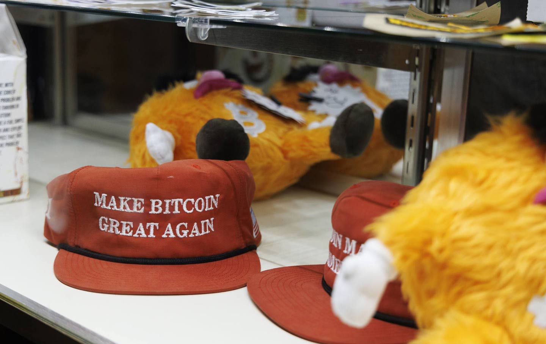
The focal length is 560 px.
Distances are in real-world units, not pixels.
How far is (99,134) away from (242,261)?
0.93 metres

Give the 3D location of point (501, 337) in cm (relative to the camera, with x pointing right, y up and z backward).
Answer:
(18, -13, -45)

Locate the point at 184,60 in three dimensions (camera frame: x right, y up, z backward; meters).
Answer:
(-0.26, 0.33, -1.66)

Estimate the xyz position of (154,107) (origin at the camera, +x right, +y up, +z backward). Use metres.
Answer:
(-0.21, 0.12, -1.01)

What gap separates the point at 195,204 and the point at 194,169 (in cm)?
4

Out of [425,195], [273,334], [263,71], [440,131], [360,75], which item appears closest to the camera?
[425,195]

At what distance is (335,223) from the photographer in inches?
24.4

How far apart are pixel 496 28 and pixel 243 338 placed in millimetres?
391

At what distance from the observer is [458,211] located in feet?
1.49

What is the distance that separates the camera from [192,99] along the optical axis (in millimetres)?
1006

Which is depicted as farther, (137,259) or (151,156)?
(151,156)

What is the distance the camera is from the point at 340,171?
3.54ft

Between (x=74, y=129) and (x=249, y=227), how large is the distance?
39.2 inches

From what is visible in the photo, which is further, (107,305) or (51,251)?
(51,251)

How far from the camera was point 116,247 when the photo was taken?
2.32ft

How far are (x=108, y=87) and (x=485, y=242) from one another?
4.59ft

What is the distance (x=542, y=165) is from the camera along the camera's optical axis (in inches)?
18.4

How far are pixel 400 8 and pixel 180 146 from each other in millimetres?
545

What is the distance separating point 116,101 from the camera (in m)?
1.63

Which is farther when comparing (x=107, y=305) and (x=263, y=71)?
(x=263, y=71)

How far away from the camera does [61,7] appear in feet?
2.63

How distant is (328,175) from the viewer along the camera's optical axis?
109 cm

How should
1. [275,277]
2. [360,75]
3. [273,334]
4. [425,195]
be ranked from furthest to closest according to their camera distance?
[360,75]
[275,277]
[273,334]
[425,195]
